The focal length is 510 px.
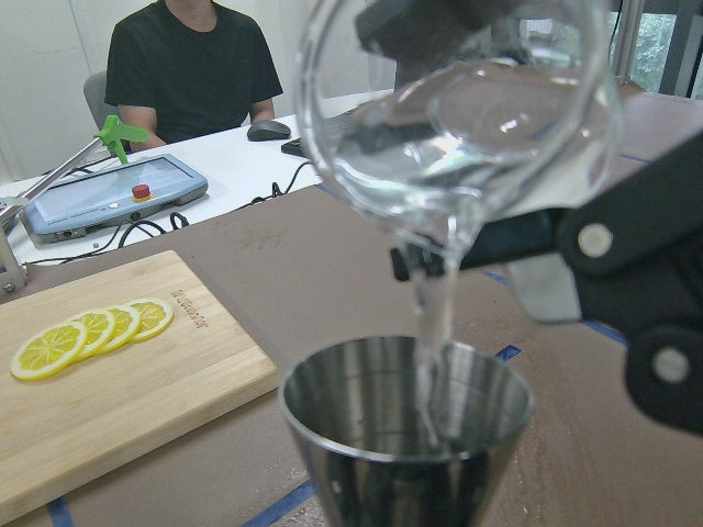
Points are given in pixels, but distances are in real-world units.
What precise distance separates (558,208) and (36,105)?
250.0 centimetres

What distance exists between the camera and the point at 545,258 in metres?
0.09

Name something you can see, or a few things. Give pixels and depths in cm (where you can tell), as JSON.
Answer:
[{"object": "clear glass tumbler", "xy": [461, 109]}, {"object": "table", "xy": [244, 167], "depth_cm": 109.1}, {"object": "steel jigger", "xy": [408, 438], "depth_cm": 20.5}]

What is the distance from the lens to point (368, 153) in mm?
91

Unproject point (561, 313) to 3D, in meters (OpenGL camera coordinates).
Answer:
(0.038, -0.009, -0.092)

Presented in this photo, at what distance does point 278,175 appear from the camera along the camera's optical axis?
41.08 inches

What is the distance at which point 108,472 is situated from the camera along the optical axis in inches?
12.82

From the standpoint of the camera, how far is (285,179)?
1024 millimetres

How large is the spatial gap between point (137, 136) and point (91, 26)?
135.5 cm

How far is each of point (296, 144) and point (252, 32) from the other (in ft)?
2.01

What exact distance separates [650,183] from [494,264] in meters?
0.03

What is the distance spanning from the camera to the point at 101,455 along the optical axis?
1.049ft

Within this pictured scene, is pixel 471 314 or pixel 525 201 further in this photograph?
pixel 471 314

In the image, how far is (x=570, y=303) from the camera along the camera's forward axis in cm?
9.0

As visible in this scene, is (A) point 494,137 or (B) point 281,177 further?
(B) point 281,177

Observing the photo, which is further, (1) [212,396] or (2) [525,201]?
(1) [212,396]

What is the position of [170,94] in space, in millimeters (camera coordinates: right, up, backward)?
(-516, 488, -1452)

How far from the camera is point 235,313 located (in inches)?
18.43
